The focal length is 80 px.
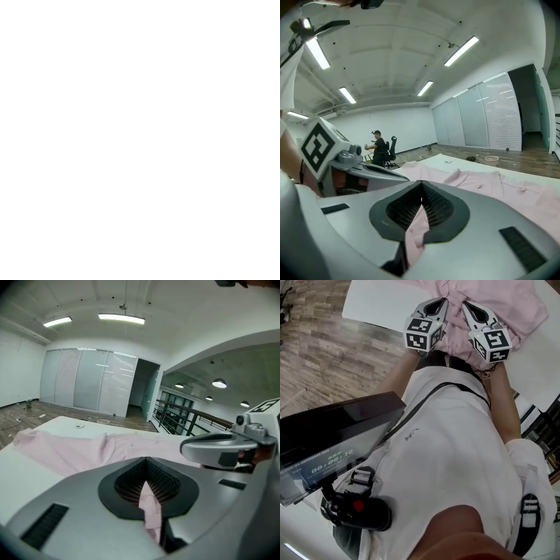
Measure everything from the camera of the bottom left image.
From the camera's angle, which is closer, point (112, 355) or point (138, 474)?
point (138, 474)

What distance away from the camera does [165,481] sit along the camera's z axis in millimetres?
68

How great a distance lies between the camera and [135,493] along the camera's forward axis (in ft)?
0.262

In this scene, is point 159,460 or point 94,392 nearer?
point 159,460

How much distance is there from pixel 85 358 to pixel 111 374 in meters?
1.135

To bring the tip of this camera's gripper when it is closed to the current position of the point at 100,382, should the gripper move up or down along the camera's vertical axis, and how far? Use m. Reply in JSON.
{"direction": "up", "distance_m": 1.397}

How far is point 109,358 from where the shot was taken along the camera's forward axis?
238.7 cm

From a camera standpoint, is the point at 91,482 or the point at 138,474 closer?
the point at 91,482

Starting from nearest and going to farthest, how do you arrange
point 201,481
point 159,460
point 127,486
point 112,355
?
1. point 201,481
2. point 127,486
3. point 159,460
4. point 112,355

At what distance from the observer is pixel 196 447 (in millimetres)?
95

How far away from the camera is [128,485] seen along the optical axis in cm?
7.2

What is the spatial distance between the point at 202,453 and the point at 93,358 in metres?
3.537

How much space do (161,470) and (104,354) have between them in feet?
11.313

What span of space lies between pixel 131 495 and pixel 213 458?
108mm

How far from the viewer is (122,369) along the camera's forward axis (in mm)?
2599

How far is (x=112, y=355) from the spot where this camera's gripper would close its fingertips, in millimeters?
3349

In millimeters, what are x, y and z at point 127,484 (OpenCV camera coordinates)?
(-13, 64, 70)

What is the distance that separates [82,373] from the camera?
2.395 meters

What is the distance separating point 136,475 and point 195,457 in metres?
0.085

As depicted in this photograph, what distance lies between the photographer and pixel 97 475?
0.194ft

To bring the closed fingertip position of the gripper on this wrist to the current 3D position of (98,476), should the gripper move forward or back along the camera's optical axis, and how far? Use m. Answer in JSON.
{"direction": "back", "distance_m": 0.052}

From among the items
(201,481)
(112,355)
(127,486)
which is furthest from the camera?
(112,355)

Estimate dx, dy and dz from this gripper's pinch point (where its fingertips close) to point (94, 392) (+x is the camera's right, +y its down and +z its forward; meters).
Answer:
(-1.671, -1.035, 2.635)

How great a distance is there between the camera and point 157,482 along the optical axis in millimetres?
81

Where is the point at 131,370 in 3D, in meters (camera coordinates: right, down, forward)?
(-0.316, -1.754, 2.655)

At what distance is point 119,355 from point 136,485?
3341 millimetres

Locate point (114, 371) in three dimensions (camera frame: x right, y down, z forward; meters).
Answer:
(-0.886, -1.708, 2.583)
